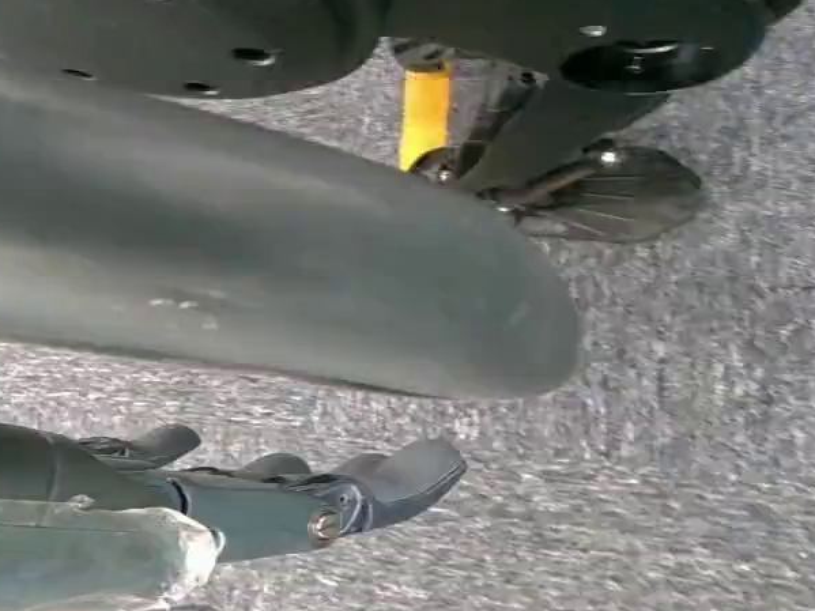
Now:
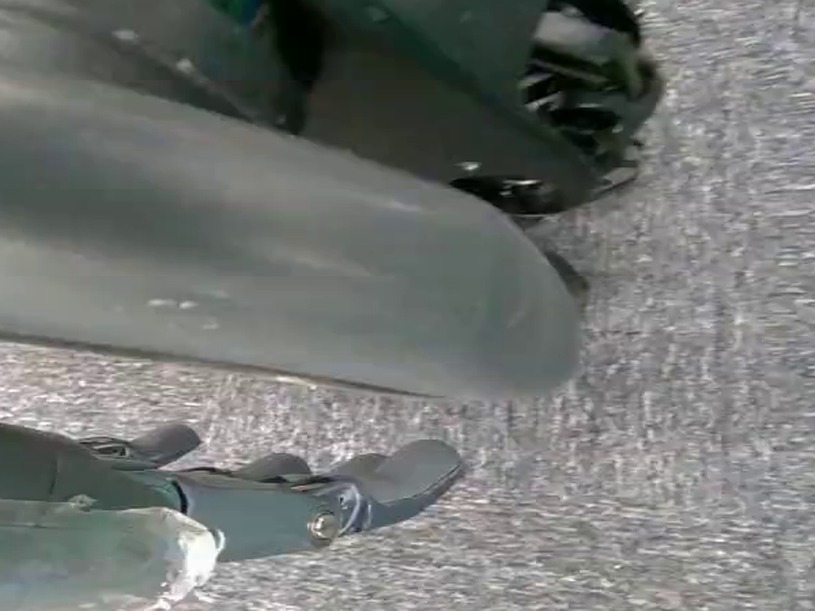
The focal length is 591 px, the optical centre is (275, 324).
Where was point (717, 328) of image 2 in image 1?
out of view
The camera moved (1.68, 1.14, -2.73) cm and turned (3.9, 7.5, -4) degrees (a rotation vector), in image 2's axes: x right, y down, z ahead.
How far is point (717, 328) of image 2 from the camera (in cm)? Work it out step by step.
Same point in image 1: out of view, so can't triangulate
Depth ≈ 34.8 cm
